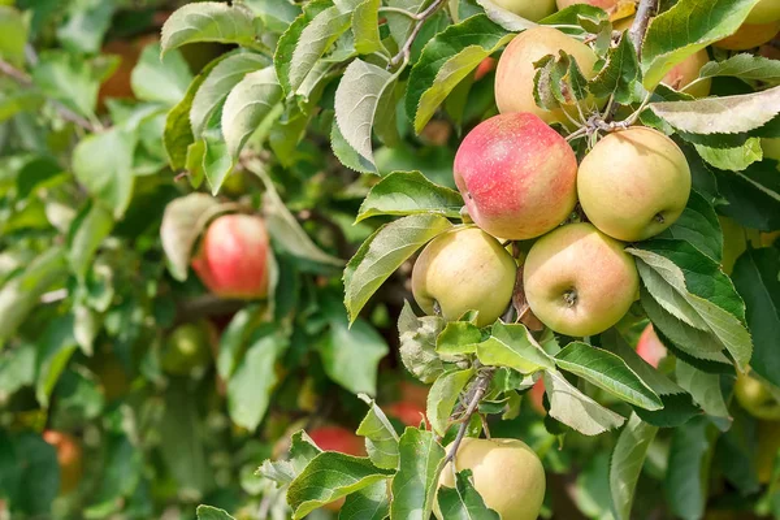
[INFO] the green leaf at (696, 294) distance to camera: 0.876 m
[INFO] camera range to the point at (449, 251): 0.919 m
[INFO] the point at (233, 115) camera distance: 1.040 m
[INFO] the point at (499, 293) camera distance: 0.916 m
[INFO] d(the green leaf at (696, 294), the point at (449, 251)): 0.146 m
